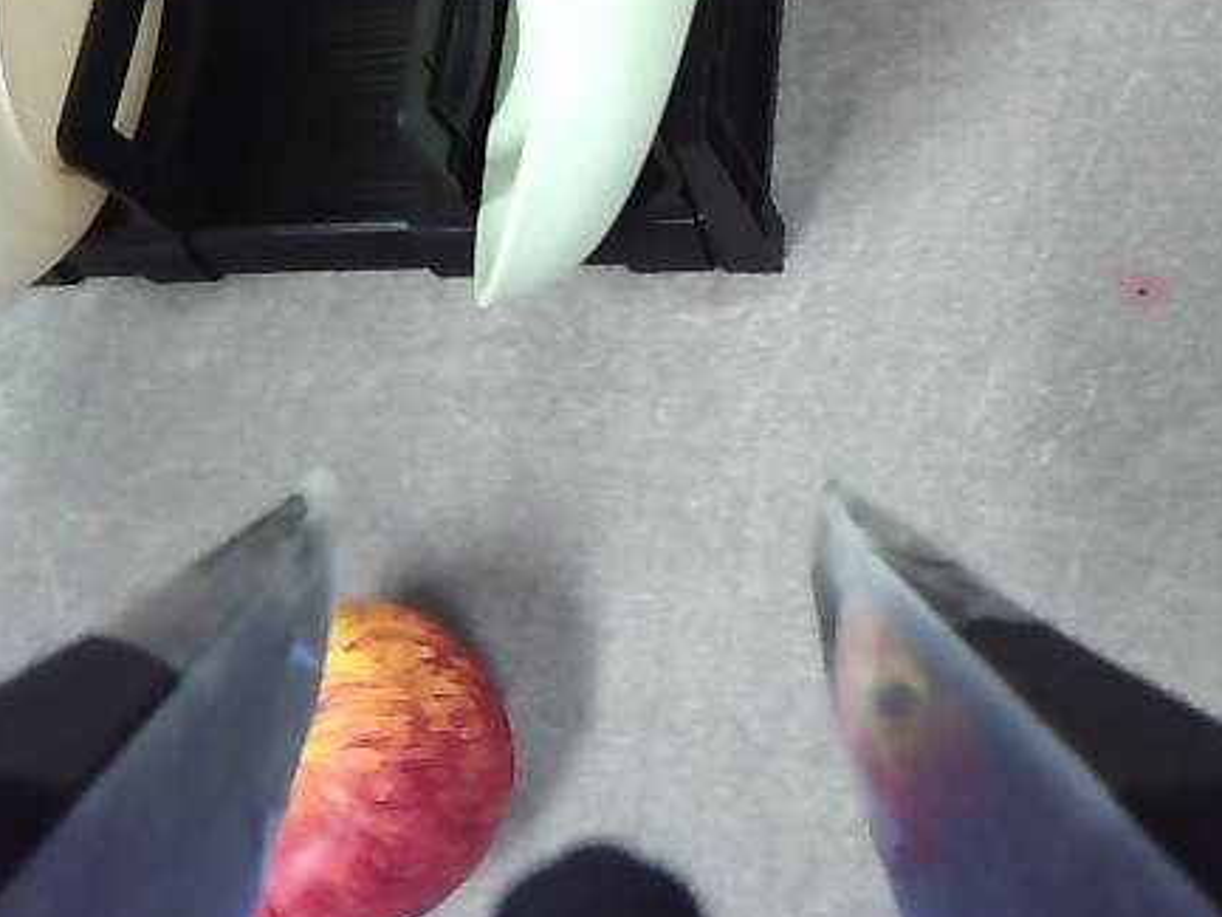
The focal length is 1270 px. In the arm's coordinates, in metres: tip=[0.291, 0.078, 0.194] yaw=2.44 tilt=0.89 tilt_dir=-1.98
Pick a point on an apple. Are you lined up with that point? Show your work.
Apple: at (402, 785)
Spot straight below the gripper: (831, 736)
Gap right in the image: about -0.080 m
Gap up in the image: about -0.014 m
Image right, in the arm's axes = (cos(yaw), sin(yaw)) = (cos(2.44), sin(2.44)) = (-0.764, 0.645)
Image up, in the arm's axes = (-sin(yaw), cos(yaw)) = (-0.645, -0.764)
Move = gap right * image right + gap up * image up = -0.080 * (-0.764, 0.645) + (-0.014) * (-0.645, -0.764) = (0.070, -0.041) m
Goal = tip + move = (0.291, 0.078) + (0.070, -0.041) = (0.361, 0.037) m
Length of the move = sqrt(0.070^2 + (-0.041)^2) = 0.081 m
Lined up (within 0.02 m)? 0.081 >= 0.02, so no
